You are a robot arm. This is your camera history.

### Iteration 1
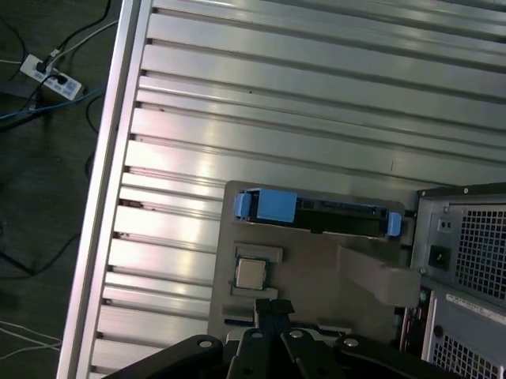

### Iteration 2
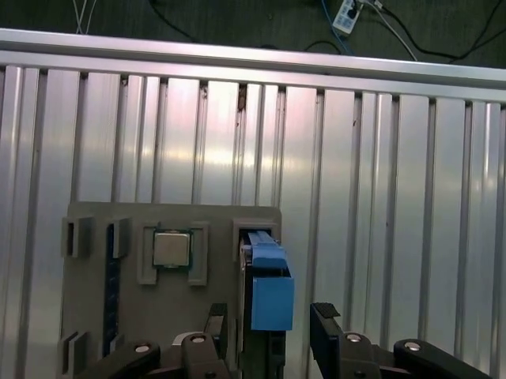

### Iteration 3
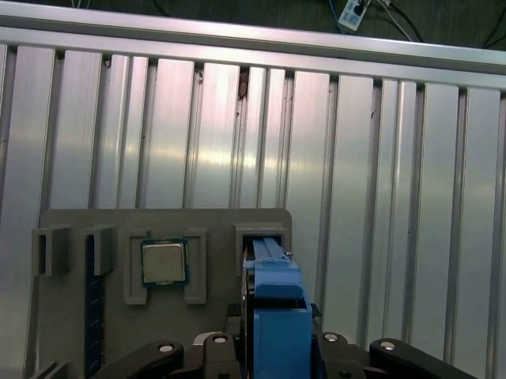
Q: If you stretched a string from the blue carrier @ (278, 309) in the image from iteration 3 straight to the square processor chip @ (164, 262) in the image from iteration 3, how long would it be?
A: That's roughly 15.3 cm.

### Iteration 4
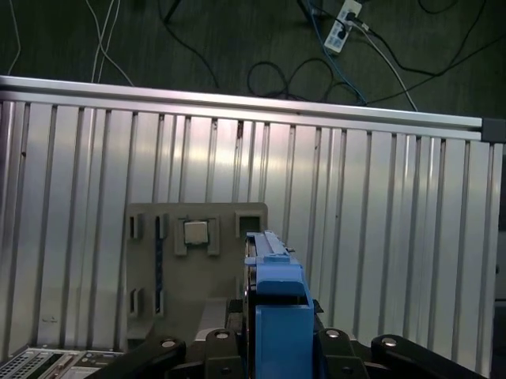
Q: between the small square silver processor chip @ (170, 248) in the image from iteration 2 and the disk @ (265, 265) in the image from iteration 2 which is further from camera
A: The small square silver processor chip is deeper.
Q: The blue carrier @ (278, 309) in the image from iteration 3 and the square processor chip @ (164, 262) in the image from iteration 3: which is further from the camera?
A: The square processor chip is the farther one.
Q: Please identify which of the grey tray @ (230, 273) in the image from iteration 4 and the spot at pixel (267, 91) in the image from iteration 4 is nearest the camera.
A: The grey tray @ (230, 273) in the image from iteration 4, it seems.
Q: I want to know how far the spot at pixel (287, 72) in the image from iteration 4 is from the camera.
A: Around 133.4 cm.
